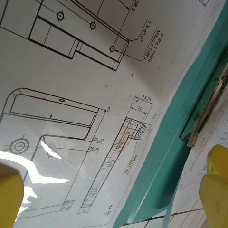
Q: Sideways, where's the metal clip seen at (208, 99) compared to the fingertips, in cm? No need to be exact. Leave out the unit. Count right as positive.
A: +9
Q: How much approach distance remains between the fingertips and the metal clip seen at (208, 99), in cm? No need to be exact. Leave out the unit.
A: 9
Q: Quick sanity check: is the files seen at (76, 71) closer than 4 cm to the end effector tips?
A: No
